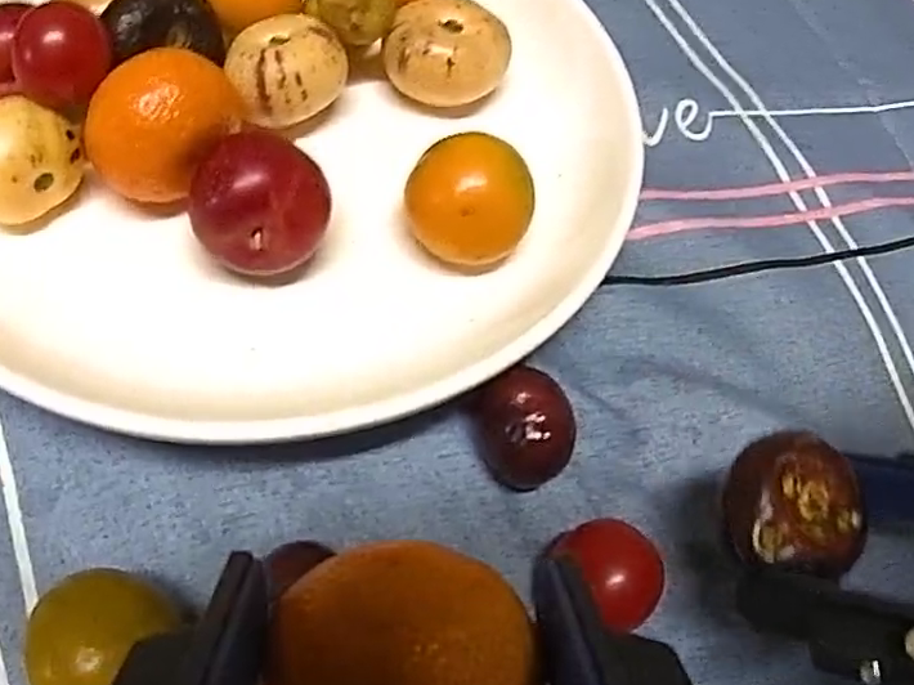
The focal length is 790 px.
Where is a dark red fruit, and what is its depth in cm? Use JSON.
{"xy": [788, 501], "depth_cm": 16.5}
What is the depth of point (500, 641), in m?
0.11
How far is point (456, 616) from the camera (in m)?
0.11
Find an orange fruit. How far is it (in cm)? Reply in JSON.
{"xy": [402, 675], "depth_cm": 10.0}
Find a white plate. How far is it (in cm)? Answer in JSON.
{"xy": [102, 314], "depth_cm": 21.2}
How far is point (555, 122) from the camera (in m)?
0.27
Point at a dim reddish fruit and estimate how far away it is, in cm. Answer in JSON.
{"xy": [524, 419], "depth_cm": 19.8}
